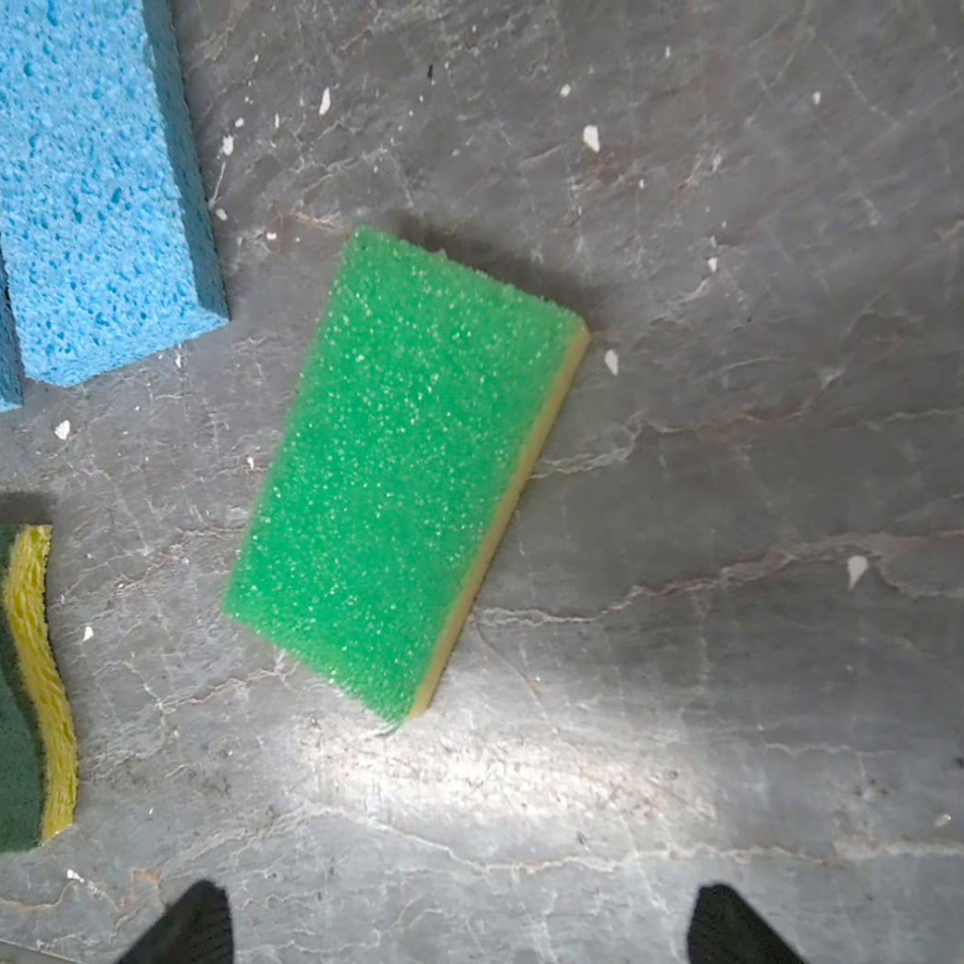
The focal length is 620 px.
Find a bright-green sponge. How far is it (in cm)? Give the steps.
Position in the image: (401, 470)
Opposite edges: (306, 666), (477, 271)
Apparent span = sqrt((477 - 306)**2 + (666 - 271)**2) = 430 px
Physical span ~ 11.3 cm
Distance from the camera = focal length * physical span / apparent span = 620 * 11.3 / 430 = 16.3 cm
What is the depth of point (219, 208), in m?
0.206
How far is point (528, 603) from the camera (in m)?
0.181
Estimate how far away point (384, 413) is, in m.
0.170
